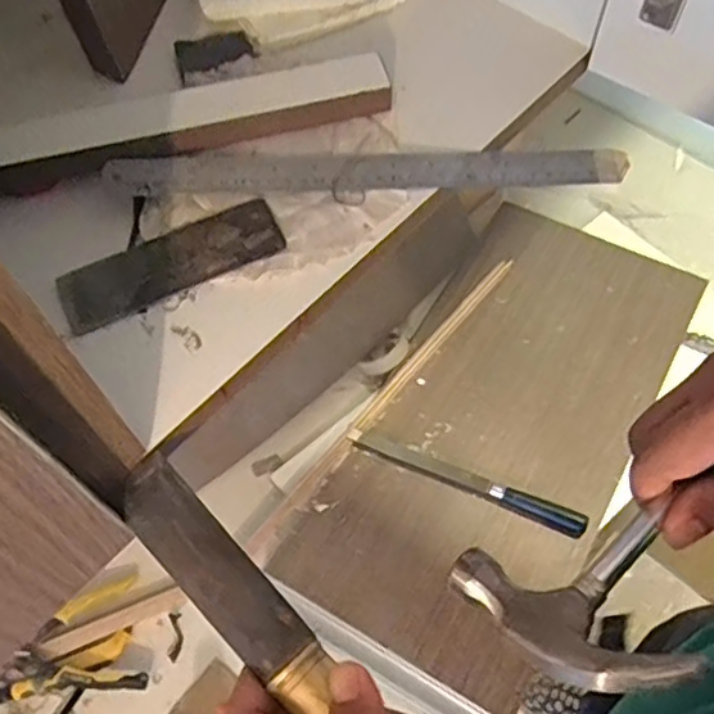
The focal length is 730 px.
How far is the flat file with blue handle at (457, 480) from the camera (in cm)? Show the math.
Edges: (351, 437), (586, 531)
Real size: about 33.3 cm
Apparent size = sqrt((586 - 351)^2 + (531 - 437)^2) = 253 px
Distance from the camera = focal length * real size / apparent size = 730 * 33.3 / 253 = 96.1 cm
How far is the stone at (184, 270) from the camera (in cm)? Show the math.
Edges: (62, 309), (275, 219)
Real size: about 13.9 cm
Apparent size = sqrt((275 - 62)^2 + (309 - 219)^2) = 231 px
Distance from the camera = focal length * real size / apparent size = 730 * 13.9 / 231 = 43.9 cm
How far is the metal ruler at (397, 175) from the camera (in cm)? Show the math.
Edges: (104, 175), (626, 172)
Real size: about 33.7 cm
Apparent size = sqrt((626 - 104)^2 + (175 - 172)^2) = 522 px
Distance from the camera = focal length * real size / apparent size = 730 * 33.7 / 522 = 47.1 cm
